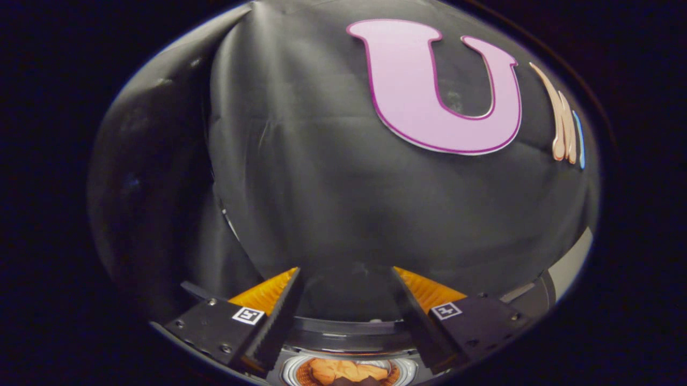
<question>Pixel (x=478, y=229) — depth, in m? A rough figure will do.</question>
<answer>0.30 m.</answer>
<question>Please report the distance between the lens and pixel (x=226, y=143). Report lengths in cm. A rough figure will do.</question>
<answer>22 cm.</answer>
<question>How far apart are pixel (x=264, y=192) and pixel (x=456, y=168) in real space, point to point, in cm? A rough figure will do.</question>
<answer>33 cm.</answer>
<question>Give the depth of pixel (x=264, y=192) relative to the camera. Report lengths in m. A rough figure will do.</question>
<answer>0.28 m.</answer>
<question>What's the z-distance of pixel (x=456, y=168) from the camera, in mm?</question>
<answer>255 mm.</answer>
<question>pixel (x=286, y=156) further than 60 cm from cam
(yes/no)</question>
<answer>No.</answer>
